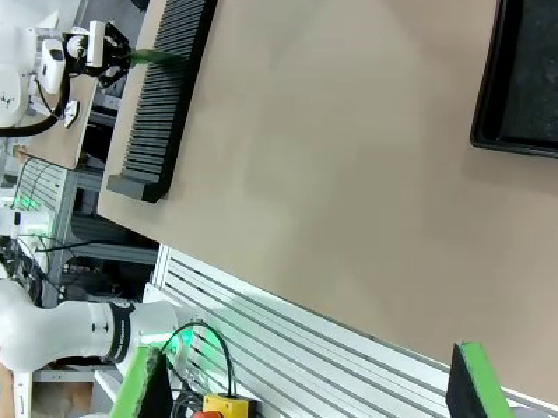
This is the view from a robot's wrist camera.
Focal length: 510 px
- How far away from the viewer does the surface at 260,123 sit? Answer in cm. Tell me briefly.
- Close to 70 cm.
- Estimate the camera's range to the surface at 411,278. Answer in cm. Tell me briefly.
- Maybe 47 cm.
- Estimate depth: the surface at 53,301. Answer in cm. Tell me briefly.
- 188 cm or so.
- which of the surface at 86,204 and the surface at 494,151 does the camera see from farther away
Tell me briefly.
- The surface at 86,204, by depth.
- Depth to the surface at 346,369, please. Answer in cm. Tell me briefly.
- Looks like 70 cm.
